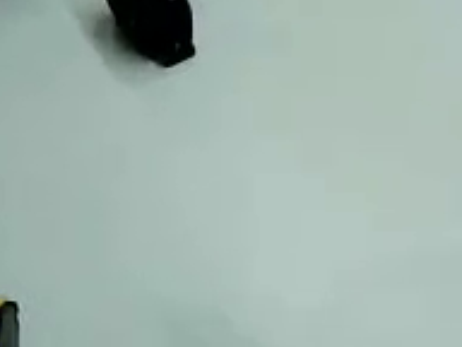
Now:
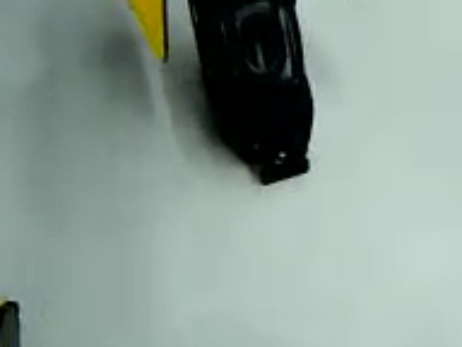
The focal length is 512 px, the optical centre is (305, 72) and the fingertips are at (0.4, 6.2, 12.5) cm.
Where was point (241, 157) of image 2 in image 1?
[148, 56]
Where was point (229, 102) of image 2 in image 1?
[138, 14]
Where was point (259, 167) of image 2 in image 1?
[161, 58]
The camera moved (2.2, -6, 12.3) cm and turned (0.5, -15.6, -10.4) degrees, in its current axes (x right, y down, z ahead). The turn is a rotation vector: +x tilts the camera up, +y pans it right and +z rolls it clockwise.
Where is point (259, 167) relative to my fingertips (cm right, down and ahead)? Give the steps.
Match in image 1: (161, 58)
Lens distortion: small
With the camera's turn undone = (161, 58) rotated by (-0.5, 15.6, 10.4) degrees = (308, 50)
Disparity in y = 50 − 167 = -117 px
Pixels from centre = 50 − 72 = -22 px
Depth = (focal length × move down − pixels from centre × move ahead) / disparity = (512 × (-6) − (-22) × 12.3) / (-117) = (-3072 − (-270.6)) / (-117) = -2801.4 / (-117) = 23.9 cm
Right of the camera = (x − centre x) × depth / focal length = (259 − 305) × 23.9 / 512 = -2.1 cm
Down from the camera = (y − centre y) × depth / focal length = (167 − 72) × 23.9 / 512 = 4.4 cm
From the fingertips = (right, down, depth) − fingertips = (-2.1, 4.4, 23.9) − (0.4, 6.2, 12.5) = (-2.5, -1.8, 11.4) cm
If I closed now, would that point be between the fingertips? no
